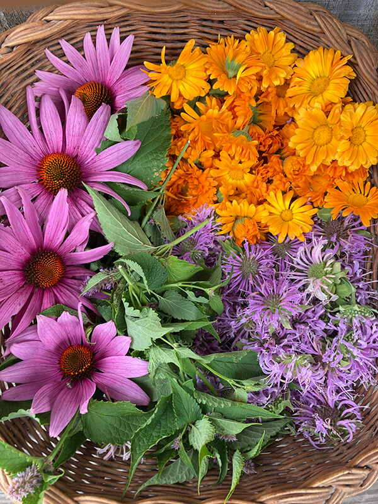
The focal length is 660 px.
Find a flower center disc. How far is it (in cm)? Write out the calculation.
Location: (59, 172)
Edge pixels: (39, 169), (80, 176)
Size in pixels = √((80 − 39)² + (176 − 169)²) = 42 px
Real size ≈ 3.2 cm
Distance from the camera = focal length × real size ÷ size in pixels = 660 × 3.2 ÷ 42 = 50.3 cm
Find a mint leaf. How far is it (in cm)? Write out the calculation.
Location: (119, 227)
Edge pixels: (84, 184), (150, 252)
Size in pixels = √((150 − 84)² + (252 − 184)²) = 95 px
Real size ≈ 6.7 cm
Distance from the camera = focal length × real size ÷ size in pixels = 660 × 6.7 ÷ 95 = 46.5 cm
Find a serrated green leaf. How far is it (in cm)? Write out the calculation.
Location: (113, 421)
Edge pixels: (82, 424), (150, 417)
Size in pixels = √((150 − 82)² + (424 − 417)²) = 68 px
Real size ≈ 4.8 cm
Distance from the camera = focal length × real size ÷ size in pixels = 660 × 4.8 ÷ 68 = 46.6 cm
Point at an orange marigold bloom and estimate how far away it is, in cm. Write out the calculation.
Location: (180, 75)
Edge pixels: (152, 91), (205, 60)
Size in pixels = √((205 − 152)² + (91 − 60)²) = 61 px
Real size ≈ 4.6 cm
Distance from the camera = focal length × real size ÷ size in pixels = 660 × 4.6 ÷ 61 = 49.8 cm
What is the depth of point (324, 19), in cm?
51.5
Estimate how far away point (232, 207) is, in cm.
50.6
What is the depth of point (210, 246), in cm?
52.3
